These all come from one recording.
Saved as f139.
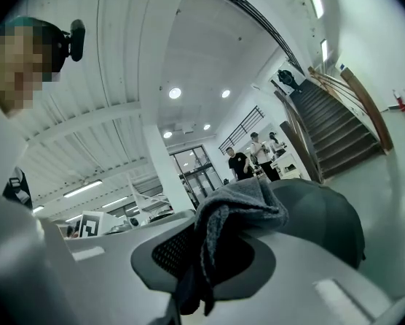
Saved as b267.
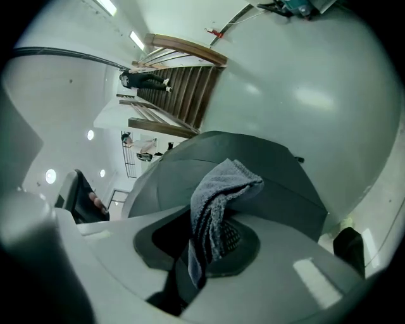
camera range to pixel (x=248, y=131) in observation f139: 6.60 metres
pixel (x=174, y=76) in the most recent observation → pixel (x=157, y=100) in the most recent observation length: 1.01 metres
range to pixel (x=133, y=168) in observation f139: 2.79 metres
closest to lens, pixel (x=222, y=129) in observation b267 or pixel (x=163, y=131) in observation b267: Pixel (x=222, y=129) in observation b267
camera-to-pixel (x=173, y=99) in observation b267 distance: 2.04 metres
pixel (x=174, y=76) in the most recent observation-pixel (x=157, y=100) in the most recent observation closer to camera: Pixel (x=174, y=76) in the most recent observation
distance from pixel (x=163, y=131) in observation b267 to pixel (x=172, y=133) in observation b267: 0.16 metres
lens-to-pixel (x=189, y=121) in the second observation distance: 1.86 metres
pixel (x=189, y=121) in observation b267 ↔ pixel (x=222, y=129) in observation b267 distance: 1.05 metres
